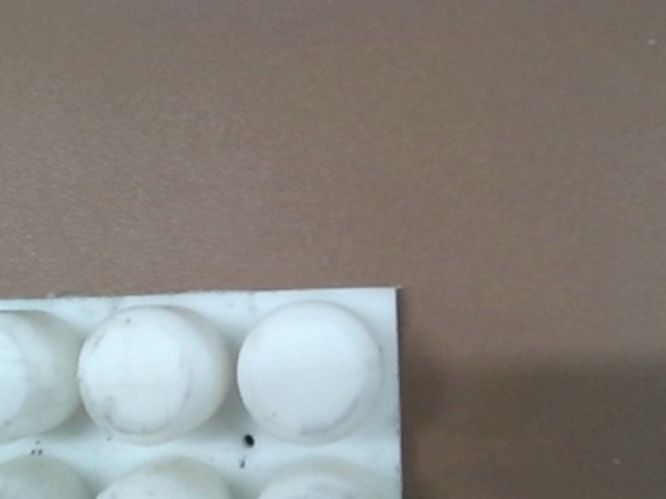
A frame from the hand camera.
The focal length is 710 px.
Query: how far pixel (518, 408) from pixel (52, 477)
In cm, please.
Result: Straight line: 9.8 cm.
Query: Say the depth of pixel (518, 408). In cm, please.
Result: 14.7 cm, roughly.
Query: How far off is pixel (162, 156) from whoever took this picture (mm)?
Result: Pixel (162, 156) sits about 158 mm away.
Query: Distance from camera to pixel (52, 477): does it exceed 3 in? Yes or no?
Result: yes
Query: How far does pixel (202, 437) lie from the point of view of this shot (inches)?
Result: 5.7 in, roughly.
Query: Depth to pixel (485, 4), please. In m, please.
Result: Pixel (485, 4) sits about 0.154 m away.
